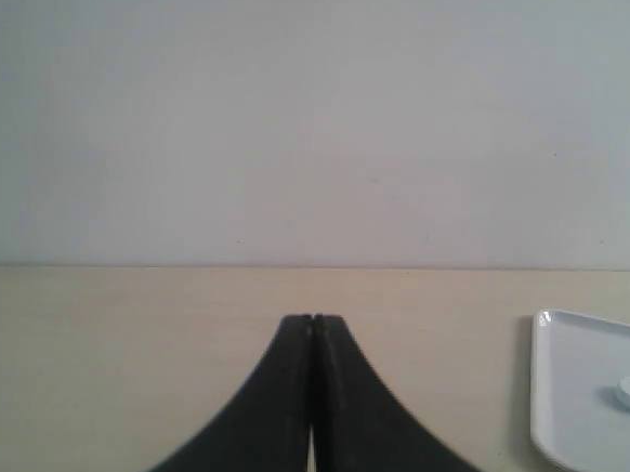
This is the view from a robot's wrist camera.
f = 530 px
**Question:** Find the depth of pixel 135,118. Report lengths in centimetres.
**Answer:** ~62.2 centimetres

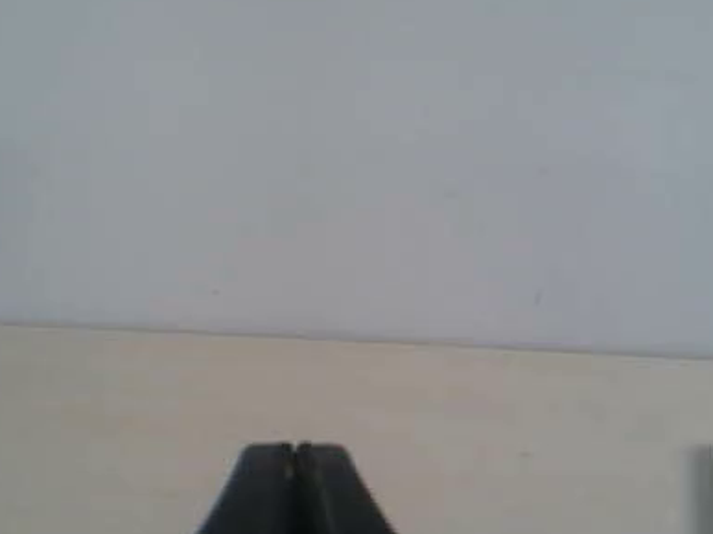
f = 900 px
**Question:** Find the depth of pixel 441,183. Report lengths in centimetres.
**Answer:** ~66.9 centimetres

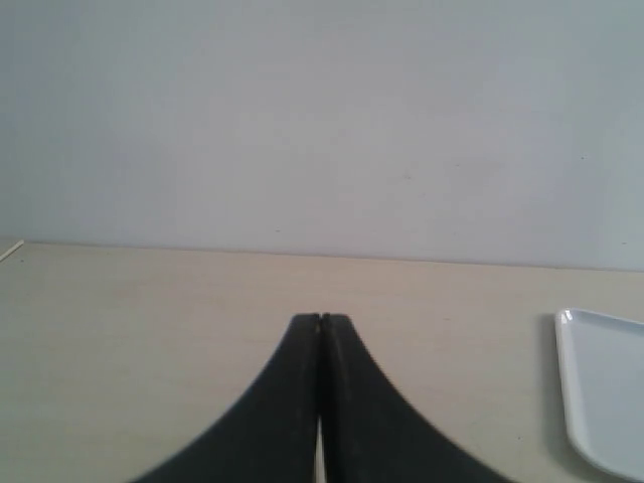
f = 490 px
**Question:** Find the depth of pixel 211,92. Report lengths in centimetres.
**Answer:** ~61.8 centimetres

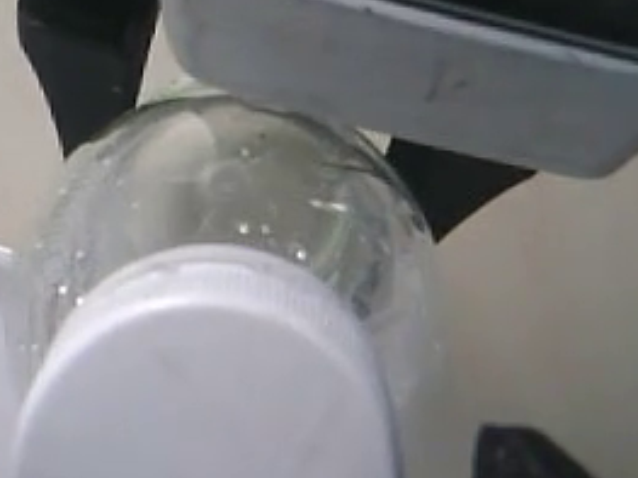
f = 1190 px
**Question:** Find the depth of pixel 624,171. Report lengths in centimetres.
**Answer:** ~32.9 centimetres

